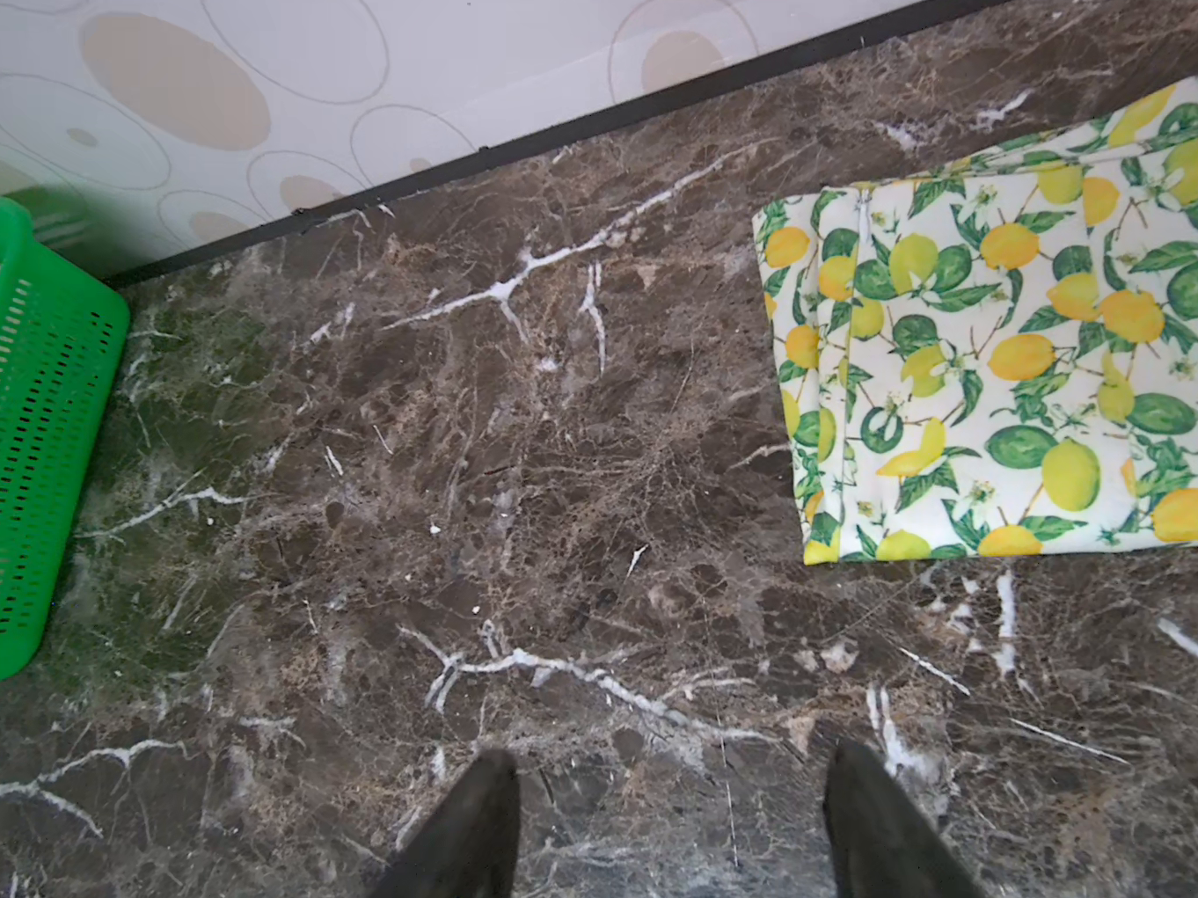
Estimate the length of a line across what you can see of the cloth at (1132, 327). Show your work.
True size ≈ 17.6 cm
Opposite edges: (1099, 117), (1166, 542)
Size in pixels = √((1166 - 1099)² + (542 - 117)²) = 430 px
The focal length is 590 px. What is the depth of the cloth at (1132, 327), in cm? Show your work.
Distance from the camera = focal length × true size / size in pixels = 590 × 17.6 / 430 = 24.1 cm
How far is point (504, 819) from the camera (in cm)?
8.8
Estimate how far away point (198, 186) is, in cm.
49.3
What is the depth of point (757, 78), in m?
0.365
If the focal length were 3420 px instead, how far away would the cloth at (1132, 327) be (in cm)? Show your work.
Distance from the camera = focal length × true size / size in pixels = 3420 × 17.6 / 430 = 140.0 cm
